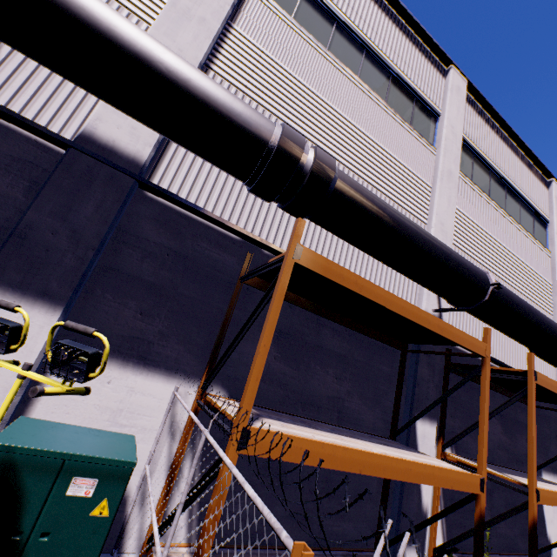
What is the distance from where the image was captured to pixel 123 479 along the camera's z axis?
116 inches

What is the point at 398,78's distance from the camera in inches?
351

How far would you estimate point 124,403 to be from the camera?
406 centimetres

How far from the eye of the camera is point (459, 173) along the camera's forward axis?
9633 millimetres

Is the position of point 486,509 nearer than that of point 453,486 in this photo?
No

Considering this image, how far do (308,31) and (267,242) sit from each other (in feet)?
20.7

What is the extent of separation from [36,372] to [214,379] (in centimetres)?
238

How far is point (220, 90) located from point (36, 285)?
3580mm

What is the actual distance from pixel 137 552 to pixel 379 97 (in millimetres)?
11207

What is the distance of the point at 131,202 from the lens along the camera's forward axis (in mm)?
4547

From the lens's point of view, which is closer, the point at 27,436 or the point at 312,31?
the point at 27,436

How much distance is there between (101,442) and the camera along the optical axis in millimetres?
3195

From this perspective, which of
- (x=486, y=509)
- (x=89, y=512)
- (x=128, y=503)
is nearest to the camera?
(x=89, y=512)

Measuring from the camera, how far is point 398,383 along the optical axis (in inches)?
258

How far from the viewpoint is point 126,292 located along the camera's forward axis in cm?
430

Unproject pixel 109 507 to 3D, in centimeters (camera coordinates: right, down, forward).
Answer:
(-173, 234, 285)

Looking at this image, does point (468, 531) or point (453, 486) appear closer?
point (453, 486)

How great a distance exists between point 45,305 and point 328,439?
163 inches

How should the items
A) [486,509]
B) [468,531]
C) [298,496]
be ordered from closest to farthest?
1. [298,496]
2. [468,531]
3. [486,509]

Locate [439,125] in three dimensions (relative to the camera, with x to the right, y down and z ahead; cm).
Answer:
(551, -521, 951)

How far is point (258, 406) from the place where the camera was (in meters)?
4.84

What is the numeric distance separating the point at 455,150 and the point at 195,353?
10.3 meters

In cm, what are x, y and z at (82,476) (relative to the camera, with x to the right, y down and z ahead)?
(-196, 198, 279)
